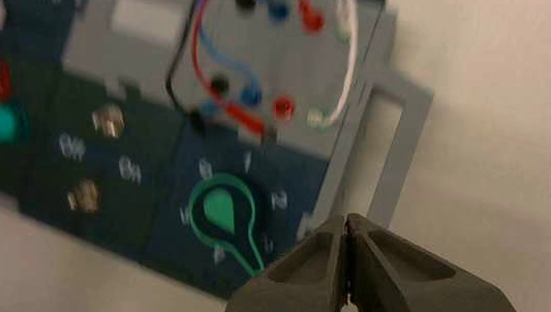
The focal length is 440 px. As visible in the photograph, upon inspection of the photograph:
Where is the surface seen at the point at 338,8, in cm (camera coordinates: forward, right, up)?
(26.9, 3.9, 9.1)

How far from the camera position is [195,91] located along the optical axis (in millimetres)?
293

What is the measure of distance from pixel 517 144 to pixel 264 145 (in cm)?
19.6

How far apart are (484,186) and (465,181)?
1.5cm

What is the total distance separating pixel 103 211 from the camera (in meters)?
0.310

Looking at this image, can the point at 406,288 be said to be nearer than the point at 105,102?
Yes

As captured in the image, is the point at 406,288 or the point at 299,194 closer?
the point at 406,288

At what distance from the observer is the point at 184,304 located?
1.278 ft

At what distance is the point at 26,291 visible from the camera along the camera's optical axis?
431 millimetres

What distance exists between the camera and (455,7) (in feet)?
1.088

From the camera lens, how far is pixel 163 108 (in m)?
0.299

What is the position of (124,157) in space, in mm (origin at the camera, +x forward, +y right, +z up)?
(306, -100, -1)

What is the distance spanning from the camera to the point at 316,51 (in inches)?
10.74

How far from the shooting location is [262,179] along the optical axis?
0.282m

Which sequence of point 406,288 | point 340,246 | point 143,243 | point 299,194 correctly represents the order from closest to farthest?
point 406,288 < point 340,246 < point 299,194 < point 143,243

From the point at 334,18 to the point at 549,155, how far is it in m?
0.197

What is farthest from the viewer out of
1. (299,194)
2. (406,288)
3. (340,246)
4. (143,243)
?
(143,243)

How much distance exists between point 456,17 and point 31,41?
313mm

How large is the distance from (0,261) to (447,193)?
41.2 centimetres

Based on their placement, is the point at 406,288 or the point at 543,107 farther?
the point at 543,107

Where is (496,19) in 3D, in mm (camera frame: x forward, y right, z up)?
(324, 171, 106)

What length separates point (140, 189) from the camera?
0.995 ft
